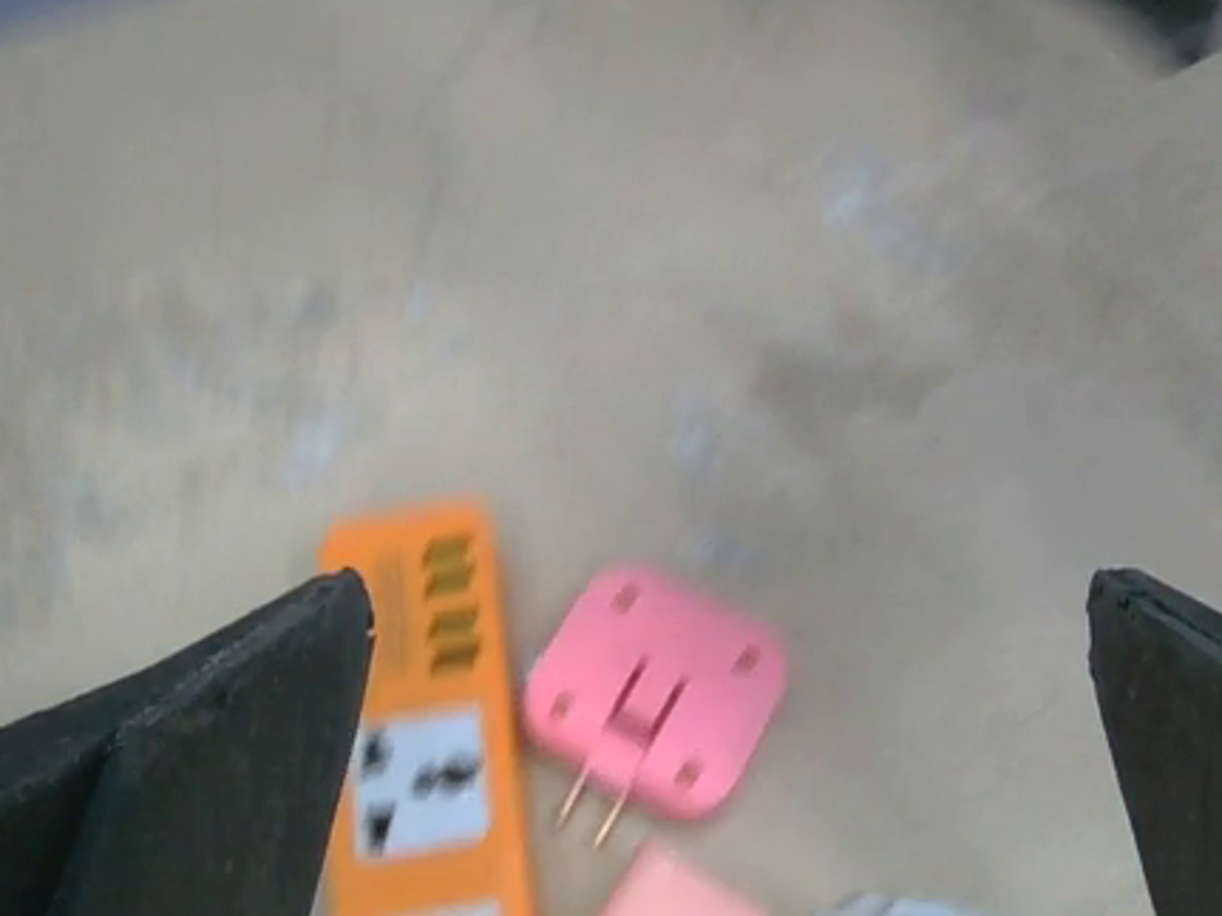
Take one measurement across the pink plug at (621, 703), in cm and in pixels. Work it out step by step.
Physical span ≈ 6.6 cm
Endpoints: (536, 661), (746, 766)
Apparent span = √((746 − 536)² + (766 − 661)²) = 235 px
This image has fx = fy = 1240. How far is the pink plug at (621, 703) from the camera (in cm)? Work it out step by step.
Depth = focal length × physical span / apparent span = 1240 × 6.6 / 235 = 34.8 cm
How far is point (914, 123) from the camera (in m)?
0.473
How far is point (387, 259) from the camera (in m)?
0.433
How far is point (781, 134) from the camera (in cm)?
46.8
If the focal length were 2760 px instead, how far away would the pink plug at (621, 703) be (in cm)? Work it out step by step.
Depth = focal length × physical span / apparent span = 2760 × 6.6 / 235 = 77.5 cm
